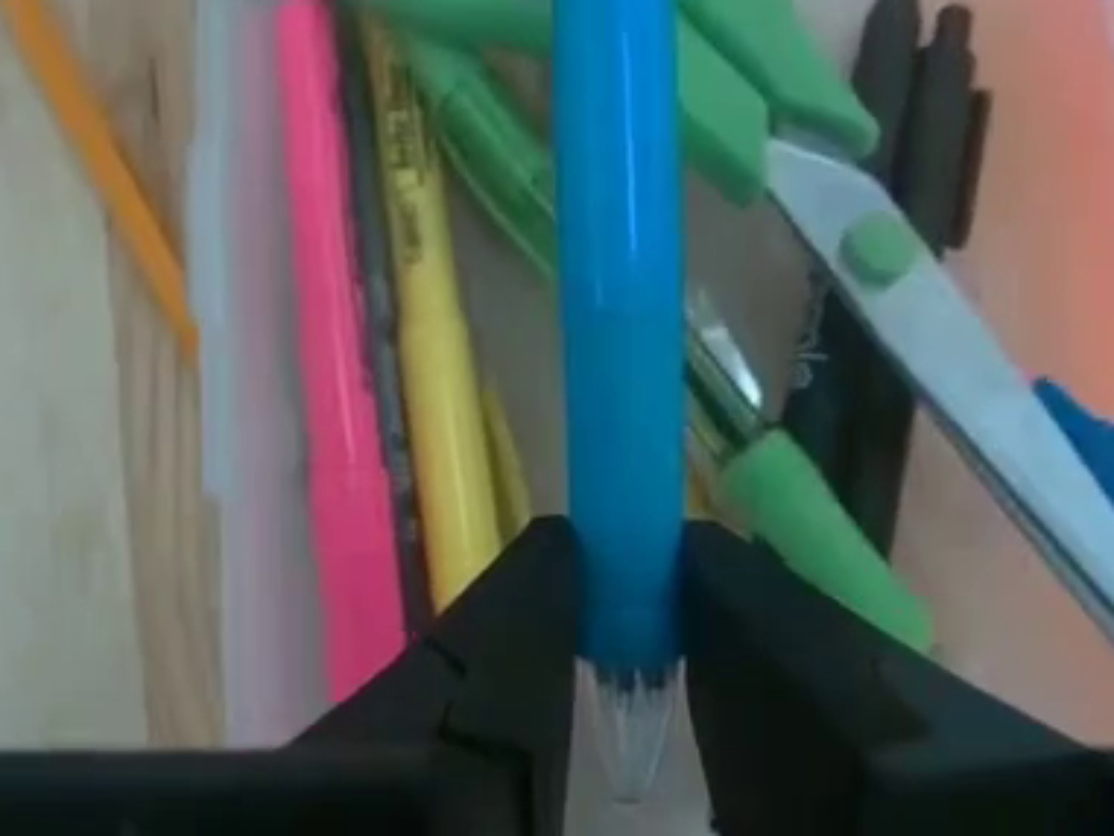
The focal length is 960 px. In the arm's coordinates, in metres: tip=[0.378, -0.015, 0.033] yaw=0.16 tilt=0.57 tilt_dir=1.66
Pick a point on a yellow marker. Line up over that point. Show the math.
Yellow marker: at (434, 331)
Where the gripper would land: (624, 558)
Offset right in the picture ≈ -0.024 m
Offset up in the picture ≈ 0.034 m
Picture right, in the arm's axes = (cos(yaw), sin(yaw)) = (cos(0.16), sin(0.16)) = (0.987, 0.159)
Picture up, in the arm's axes = (-sin(yaw), cos(yaw)) = (-0.159, 0.987)
Move = offset right × picture right + offset up × picture up = -0.024 × (0.987, 0.159) + 0.034 × (-0.159, 0.987) = (-0.029, 0.030) m
New position = tip + move = (0.378, -0.015) + (-0.029, 0.030) = (0.349, 0.015) m
Length of the move = √((-0.029)² + 0.030²) = 0.042 m
Lined up already (within 0.02 m)? 0.042 ≥ 0.02, so no
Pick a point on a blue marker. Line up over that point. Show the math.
Blue marker: at (618, 68)
Where the gripper would land: (624, 558)
Offset right in the picture ≈ -0.004 m
Offset up in the picture ≈ 0.047 m
Picture right, in the arm's axes = (cos(yaw), sin(yaw)) = (cos(0.16), sin(0.16)) = (0.987, 0.159)
Picture up, in the arm's axes = (-sin(yaw), cos(yaw)) = (-0.159, 0.987)
Move = offset right × picture right + offset up × picture up = -0.004 × (0.987, 0.159) + 0.047 × (-0.159, 0.987) = (-0.011, 0.046) m
New position = tip + move = (0.378, -0.015) + (-0.011, 0.046) = (0.367, 0.031) m
Length of the move = √((-0.011)² + 0.046²) = 0.047 m
Lined up already (within 0.02 m)? 0.047 ≥ 0.02, so no
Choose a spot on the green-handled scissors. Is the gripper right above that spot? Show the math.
Green-handled scissors: at (758, 80)
Where the gripper would land: (624, 558)
Offset right in the picture ≈ 0.023 m
Offset up in the picture ≈ 0.070 m
Picture right, in the arm's axes = (cos(yaw), sin(yaw)) = (cos(0.16), sin(0.16)) = (0.987, 0.159)
Picture up, in the arm's axes = (-sin(yaw), cos(yaw)) = (-0.159, 0.987)
Move = offset right × picture right + offset up × picture up = 0.023 × (0.987, 0.159) + 0.070 × (-0.159, 0.987) = (0.012, 0.073) m
New position = tip + move = (0.378, -0.015) + (0.012, 0.073) = (0.390, 0.058) m
Length of the move = √(0.012² + 0.073²) = 0.074 m
Lined up (within 0.02 m)? 0.074 ≥ 0.02, so no
